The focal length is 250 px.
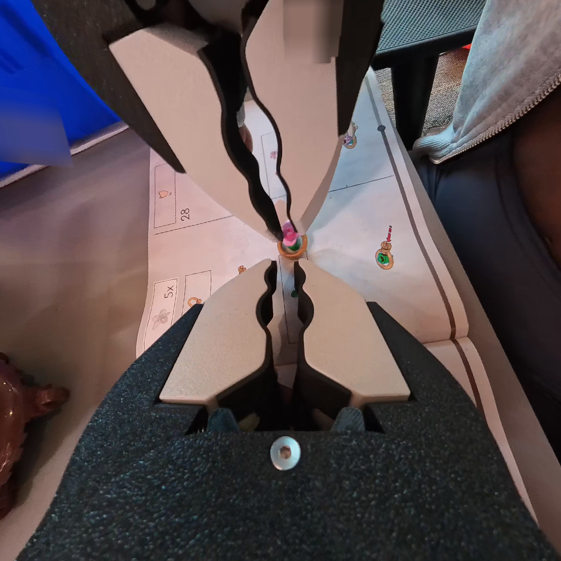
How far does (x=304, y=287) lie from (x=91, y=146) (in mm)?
239

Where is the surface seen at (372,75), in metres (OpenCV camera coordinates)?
(0.065, -0.144, 0.174)

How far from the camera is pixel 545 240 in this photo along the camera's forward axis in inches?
5.91

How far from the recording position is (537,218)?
0.15m

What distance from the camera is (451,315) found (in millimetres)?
124

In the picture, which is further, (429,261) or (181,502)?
(429,261)

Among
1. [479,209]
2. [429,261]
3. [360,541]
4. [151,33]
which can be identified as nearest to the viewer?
[360,541]

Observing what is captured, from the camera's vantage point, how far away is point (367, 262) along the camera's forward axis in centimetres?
14.1

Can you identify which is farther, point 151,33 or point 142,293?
point 142,293

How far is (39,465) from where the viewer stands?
0.498 ft

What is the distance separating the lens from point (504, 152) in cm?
17.2

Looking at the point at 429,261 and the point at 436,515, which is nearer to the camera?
the point at 436,515

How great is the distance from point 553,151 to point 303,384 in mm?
194

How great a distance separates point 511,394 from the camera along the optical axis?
11.1 centimetres

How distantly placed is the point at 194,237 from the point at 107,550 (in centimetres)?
15.3

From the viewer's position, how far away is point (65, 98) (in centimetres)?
17.9

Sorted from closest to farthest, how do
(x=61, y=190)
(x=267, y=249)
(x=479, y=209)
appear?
(x=267, y=249), (x=479, y=209), (x=61, y=190)

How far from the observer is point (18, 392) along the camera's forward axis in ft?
0.47

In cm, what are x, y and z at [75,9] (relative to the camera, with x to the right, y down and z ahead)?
(-5.5, -7.3, 6.8)

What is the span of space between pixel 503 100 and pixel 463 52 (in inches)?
51.92

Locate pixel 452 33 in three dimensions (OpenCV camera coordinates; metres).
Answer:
(0.170, -0.244, 0.242)

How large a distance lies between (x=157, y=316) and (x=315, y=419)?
110mm

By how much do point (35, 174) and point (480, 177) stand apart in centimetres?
36.9
